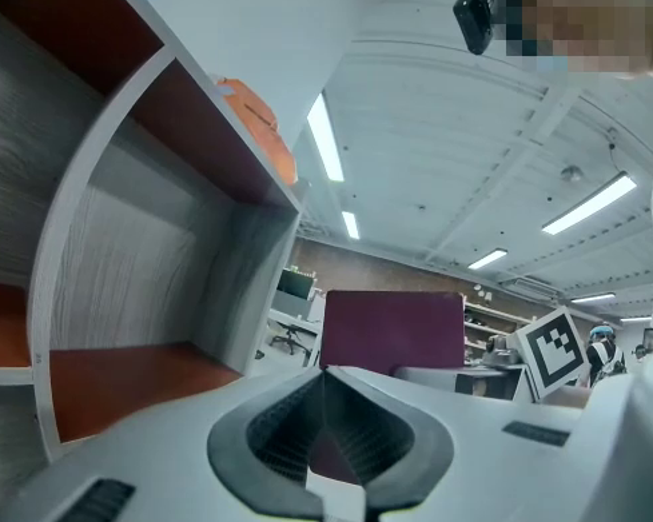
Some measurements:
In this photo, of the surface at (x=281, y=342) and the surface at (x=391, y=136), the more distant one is the surface at (x=281, y=342).
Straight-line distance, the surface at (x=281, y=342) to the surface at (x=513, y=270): 5.14 meters.
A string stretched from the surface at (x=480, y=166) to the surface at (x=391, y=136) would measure 1.04 meters.
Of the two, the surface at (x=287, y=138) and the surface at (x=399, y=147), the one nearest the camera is the surface at (x=287, y=138).
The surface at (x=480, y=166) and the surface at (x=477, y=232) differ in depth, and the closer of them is the surface at (x=480, y=166).
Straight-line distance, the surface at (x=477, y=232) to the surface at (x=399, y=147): 2.21 meters.
